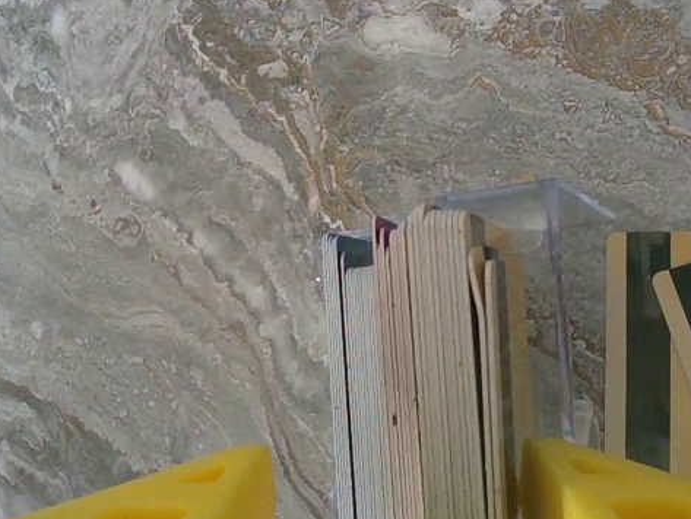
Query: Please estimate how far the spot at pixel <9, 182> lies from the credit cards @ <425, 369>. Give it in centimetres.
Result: approx. 34.6 cm
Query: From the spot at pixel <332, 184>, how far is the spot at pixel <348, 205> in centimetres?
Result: approx. 1.2 cm
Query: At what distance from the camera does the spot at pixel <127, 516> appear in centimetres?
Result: approx. 7.4 cm
